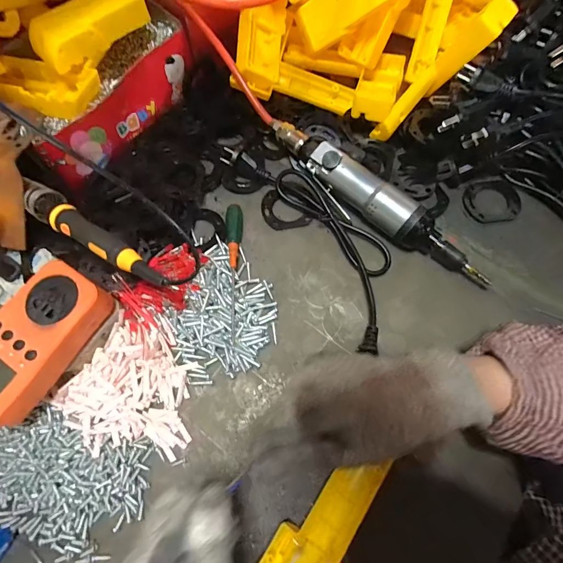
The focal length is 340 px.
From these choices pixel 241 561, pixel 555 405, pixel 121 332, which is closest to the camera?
pixel 555 405

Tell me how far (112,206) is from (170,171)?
69 mm

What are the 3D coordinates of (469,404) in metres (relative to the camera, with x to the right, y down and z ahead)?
(0.117, 0.077, 0.215)

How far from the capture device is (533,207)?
37.0 cm

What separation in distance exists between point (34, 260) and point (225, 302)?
0.18 metres

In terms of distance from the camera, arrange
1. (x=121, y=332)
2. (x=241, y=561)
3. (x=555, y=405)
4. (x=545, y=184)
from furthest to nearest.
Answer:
1. (x=545, y=184)
2. (x=121, y=332)
3. (x=241, y=561)
4. (x=555, y=405)

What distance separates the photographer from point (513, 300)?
1.107 feet

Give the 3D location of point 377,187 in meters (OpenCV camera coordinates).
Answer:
(0.096, -0.094, 0.345)

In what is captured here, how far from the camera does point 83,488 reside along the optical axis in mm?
284

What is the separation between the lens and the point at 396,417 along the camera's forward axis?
20.8 cm

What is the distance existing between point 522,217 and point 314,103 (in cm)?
26.5

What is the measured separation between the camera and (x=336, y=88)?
1.340ft

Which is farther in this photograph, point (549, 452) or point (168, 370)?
point (168, 370)

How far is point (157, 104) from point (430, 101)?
0.31m

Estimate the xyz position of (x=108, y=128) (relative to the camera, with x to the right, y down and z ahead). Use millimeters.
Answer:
(-178, -157, 354)

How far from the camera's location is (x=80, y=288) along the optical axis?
282 millimetres

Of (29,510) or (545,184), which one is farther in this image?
(545,184)

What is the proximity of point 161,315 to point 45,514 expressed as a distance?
182 mm

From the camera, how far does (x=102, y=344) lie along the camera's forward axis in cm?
31.6

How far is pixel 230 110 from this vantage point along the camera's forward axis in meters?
0.40

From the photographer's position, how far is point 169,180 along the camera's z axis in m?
0.36

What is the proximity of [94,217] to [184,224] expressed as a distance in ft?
0.28

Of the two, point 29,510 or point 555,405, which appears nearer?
point 555,405
